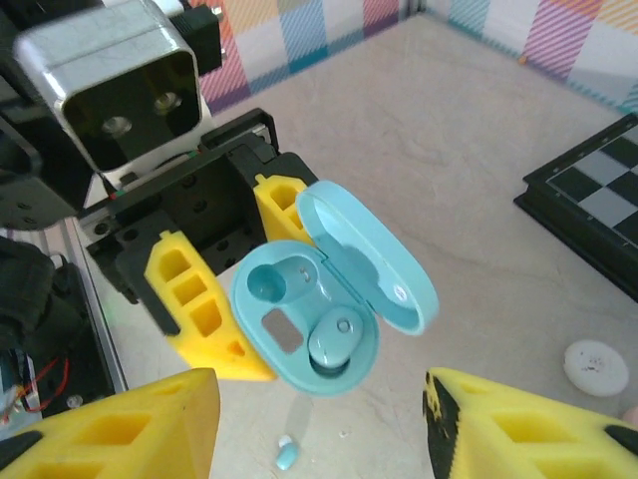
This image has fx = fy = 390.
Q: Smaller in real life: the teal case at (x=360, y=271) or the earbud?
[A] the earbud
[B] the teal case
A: A
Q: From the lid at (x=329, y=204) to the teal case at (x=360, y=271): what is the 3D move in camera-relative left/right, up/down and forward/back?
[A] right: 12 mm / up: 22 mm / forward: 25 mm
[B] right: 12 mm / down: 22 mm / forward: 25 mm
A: B
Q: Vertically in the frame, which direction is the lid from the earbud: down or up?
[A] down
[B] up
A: B
